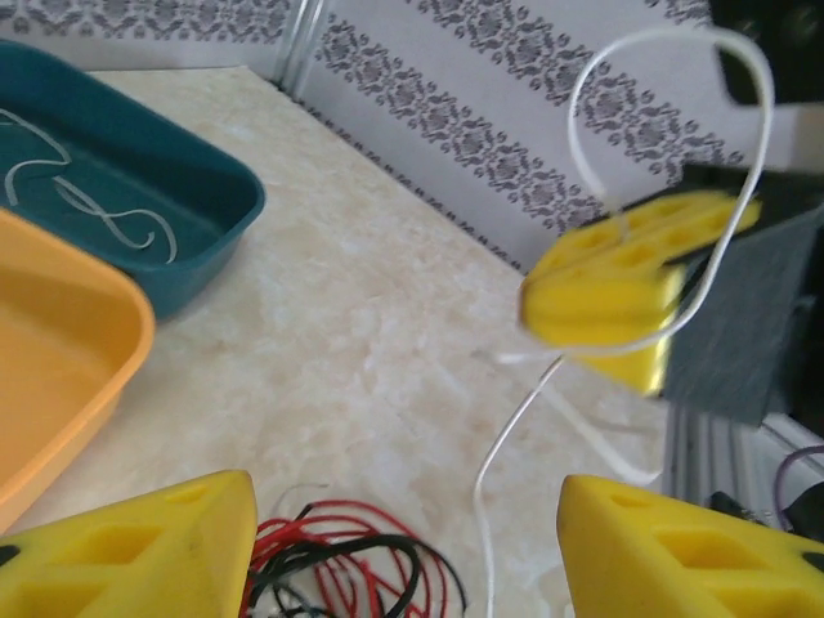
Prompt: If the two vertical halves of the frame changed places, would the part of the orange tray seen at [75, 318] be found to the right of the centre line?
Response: Yes

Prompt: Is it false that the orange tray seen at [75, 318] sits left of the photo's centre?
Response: No

